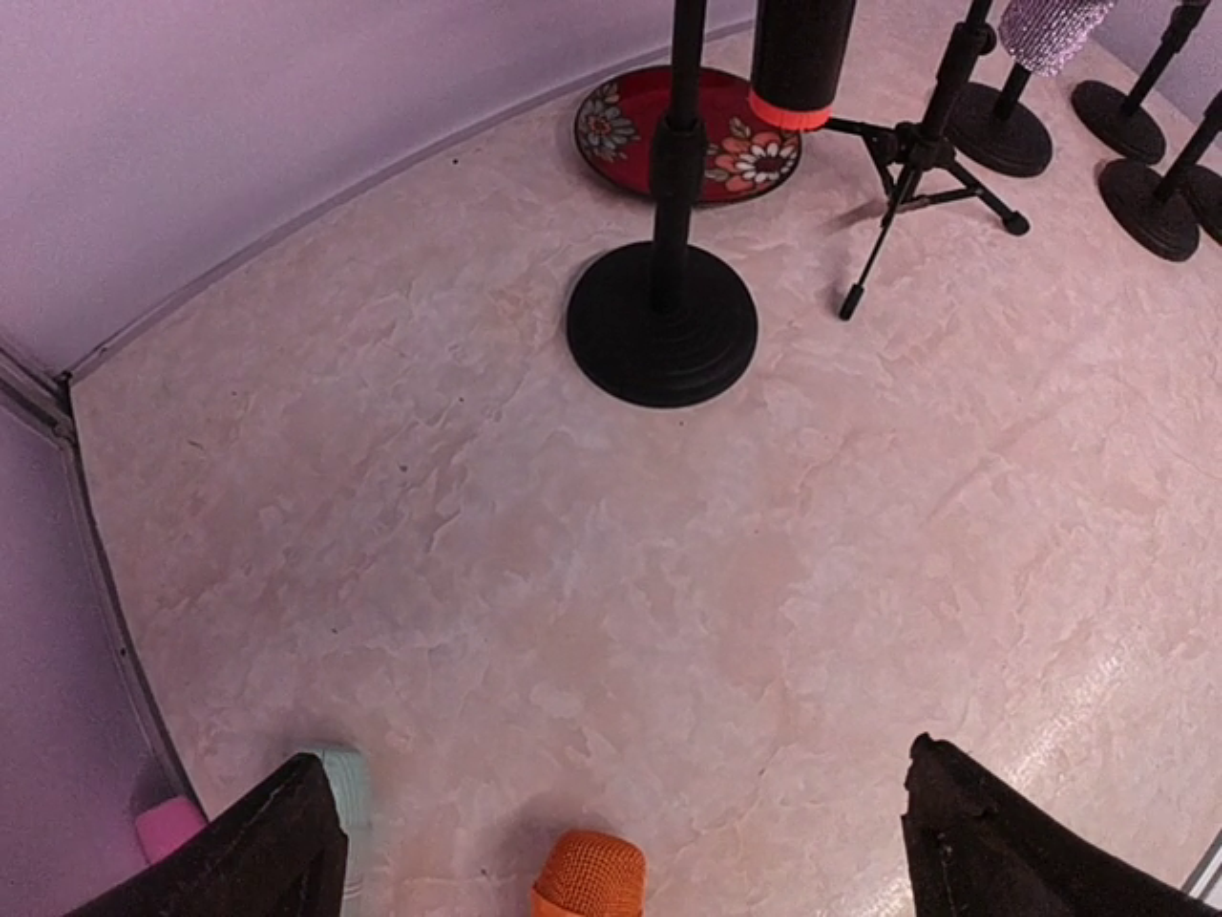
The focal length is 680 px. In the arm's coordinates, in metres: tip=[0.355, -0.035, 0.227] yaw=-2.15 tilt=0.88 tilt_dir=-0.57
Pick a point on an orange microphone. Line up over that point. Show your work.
Orange microphone: at (592, 877)
Going straight down, the gripper lands at: (627, 763)
Offset right in the image ≈ -0.015 m
Offset up in the image ≈ -0.047 m
Image right, in the arm's axes = (cos(yaw), sin(yaw)) = (cos(-2.15), sin(-2.15)) = (-0.547, -0.837)
Image up, in the arm's axes = (-sin(yaw), cos(yaw)) = (0.837, -0.547)
Move = offset right × image right + offset up × image up = -0.015 × (-0.547, -0.837) + (-0.047) × (0.837, -0.547) = (-0.031, 0.038) m
Goal = tip + move = (0.355, -0.035) + (-0.031, 0.038) = (0.324, 0.003) m
Distance to move = √((-0.031)² + 0.038²) = 0.049 m
Already lined up (within 0.02 m)? 0.049 ≥ 0.02, so no
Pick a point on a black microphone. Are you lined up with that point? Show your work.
Black microphone: at (799, 33)
Going straight down, the gripper lands at: (627, 763)
Offset right in the image ≈ 0.065 m
Offset up in the image ≈ 0.216 m
Image right, in the arm's axes = (cos(yaw), sin(yaw)) = (cos(-2.15), sin(-2.15)) = (-0.547, -0.837)
Image up, in the arm's axes = (-sin(yaw), cos(yaw)) = (0.837, -0.547)
Move = offset right × image right + offset up × image up = 0.065 × (-0.547, -0.837) + 0.216 × (0.837, -0.547) = (0.145, -0.173) m
Goal = tip + move = (0.355, -0.035) + (0.145, -0.173) = (0.500, -0.208) m
Distance to move = √(0.145² + (-0.173)²) = 0.226 m
Lined up (within 0.02 m)? 0.226 ≥ 0.02, so no
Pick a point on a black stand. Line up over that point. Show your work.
Black stand: at (663, 325)
Going straight down, the gripper lands at: (627, 763)
Offset right in the image ≈ 0.026 m
Offset up in the image ≈ 0.226 m
Image right, in the arm's axes = (cos(yaw), sin(yaw)) = (cos(-2.15), sin(-2.15)) = (-0.547, -0.837)
Image up, in the arm's axes = (-sin(yaw), cos(yaw)) = (0.837, -0.547)
Move = offset right × image right + offset up × image up = 0.026 × (-0.547, -0.837) + 0.226 × (0.837, -0.547) = (0.175, -0.145) m
Goal = tip + move = (0.355, -0.035) + (0.175, -0.145) = (0.530, -0.180) m
Distance to move = √(0.175² + (-0.145)²) = 0.227 m
Already lined up (within 0.02 m)? 0.227 ≥ 0.02, so no
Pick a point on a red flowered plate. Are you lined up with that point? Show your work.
Red flowered plate: at (753, 157)
Going straight down, the gripper lands at: (627, 763)
Offset right in the image ≈ 0.100 m
Offset up in the image ≈ 0.379 m
Image right, in the arm's axes = (cos(yaw), sin(yaw)) = (cos(-2.15), sin(-2.15)) = (-0.547, -0.837)
Image up, in the arm's axes = (-sin(yaw), cos(yaw)) = (0.837, -0.547)
Move = offset right × image right + offset up × image up = 0.100 × (-0.547, -0.837) + 0.379 × (0.837, -0.547) = (0.263, -0.291) m
Goal = tip + move = (0.355, -0.035) + (0.263, -0.291) = (0.618, -0.326) m
Distance to move = √(0.263² + (-0.291)²) = 0.392 m
Lined up (within 0.02 m)? 0.392 ≥ 0.02, so no
